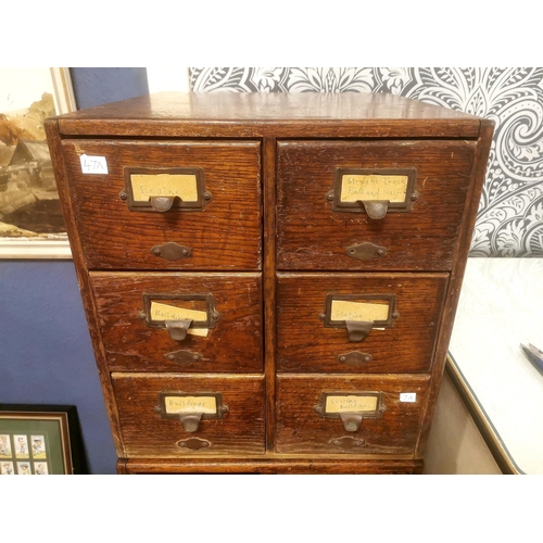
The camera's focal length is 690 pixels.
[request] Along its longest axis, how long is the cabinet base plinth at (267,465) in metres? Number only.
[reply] 0.332
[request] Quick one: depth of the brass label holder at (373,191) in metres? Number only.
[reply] 0.605
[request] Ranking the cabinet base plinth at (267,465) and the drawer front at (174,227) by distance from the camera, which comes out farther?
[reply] cabinet base plinth
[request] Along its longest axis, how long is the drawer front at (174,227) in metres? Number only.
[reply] 0.168
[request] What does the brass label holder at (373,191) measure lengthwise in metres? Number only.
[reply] 0.076
